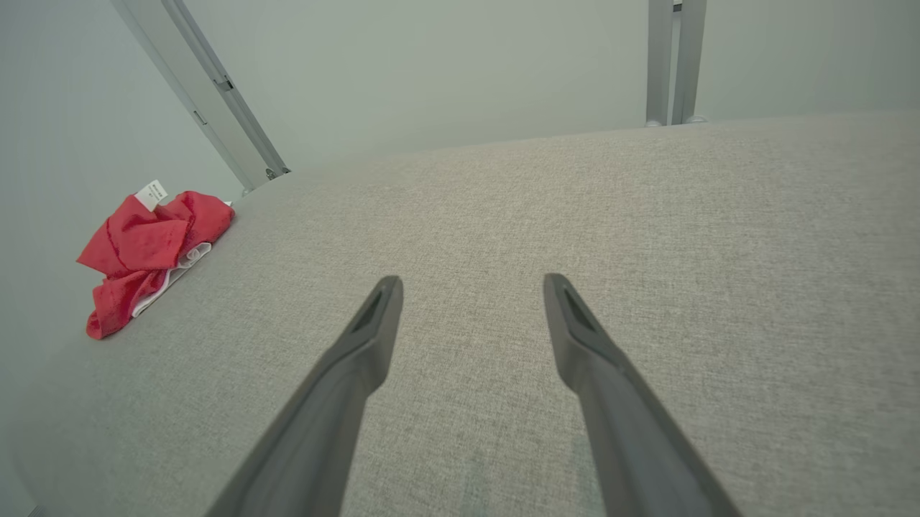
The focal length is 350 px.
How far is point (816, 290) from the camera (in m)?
0.17
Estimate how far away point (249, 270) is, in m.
0.35
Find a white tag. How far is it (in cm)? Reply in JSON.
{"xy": [152, 192], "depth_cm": 39.3}
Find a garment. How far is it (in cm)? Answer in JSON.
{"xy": [135, 248], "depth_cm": 37.0}
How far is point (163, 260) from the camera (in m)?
0.38
